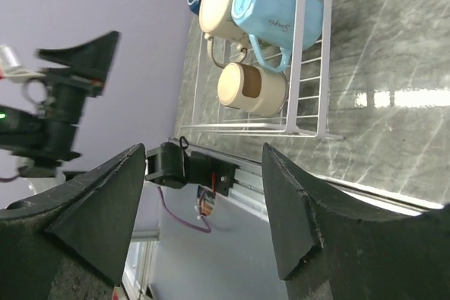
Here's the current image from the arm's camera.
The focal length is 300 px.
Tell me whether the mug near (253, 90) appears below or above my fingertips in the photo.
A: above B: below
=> A
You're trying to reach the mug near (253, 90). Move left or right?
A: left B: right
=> B
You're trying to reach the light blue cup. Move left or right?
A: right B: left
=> A
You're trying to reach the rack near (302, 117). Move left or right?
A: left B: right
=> B
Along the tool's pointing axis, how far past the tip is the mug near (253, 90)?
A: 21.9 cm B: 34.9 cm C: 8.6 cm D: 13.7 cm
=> A
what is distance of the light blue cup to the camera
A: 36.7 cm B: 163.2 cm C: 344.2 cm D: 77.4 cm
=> A
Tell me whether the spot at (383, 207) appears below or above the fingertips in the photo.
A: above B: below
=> B
